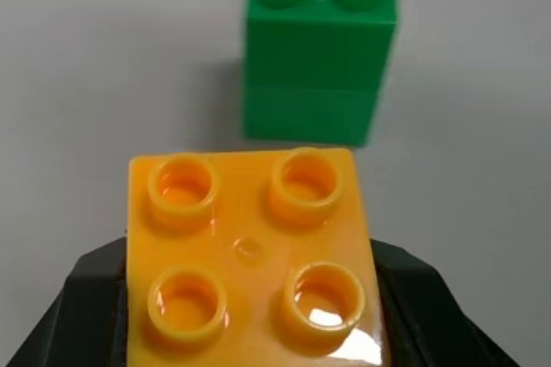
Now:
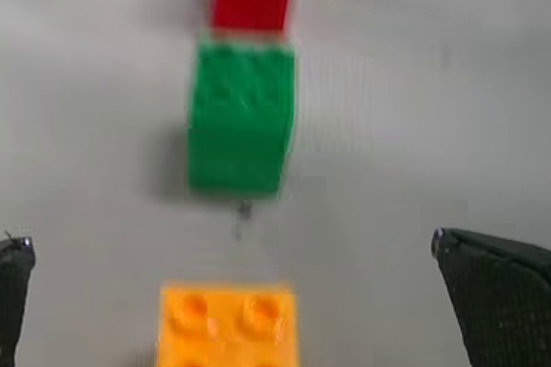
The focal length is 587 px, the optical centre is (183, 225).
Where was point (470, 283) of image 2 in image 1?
on the gripper
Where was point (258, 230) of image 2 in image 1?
hidden
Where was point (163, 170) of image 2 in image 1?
[212, 116]
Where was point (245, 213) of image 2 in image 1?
hidden
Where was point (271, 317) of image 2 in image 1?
moved
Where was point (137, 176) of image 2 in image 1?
[177, 124]
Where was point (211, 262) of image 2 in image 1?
hidden
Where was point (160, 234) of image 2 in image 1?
hidden
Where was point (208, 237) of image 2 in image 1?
hidden
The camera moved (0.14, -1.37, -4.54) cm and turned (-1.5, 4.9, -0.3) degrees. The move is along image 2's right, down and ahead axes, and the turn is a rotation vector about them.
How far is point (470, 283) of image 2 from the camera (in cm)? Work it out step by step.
Same point in image 1: it moves with the camera, so can't triangulate
Estimated depth ≈ 9.1 cm
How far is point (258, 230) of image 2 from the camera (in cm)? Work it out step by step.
Same point in image 1: hidden, so can't triangulate
Estimated depth ≈ 18.2 cm
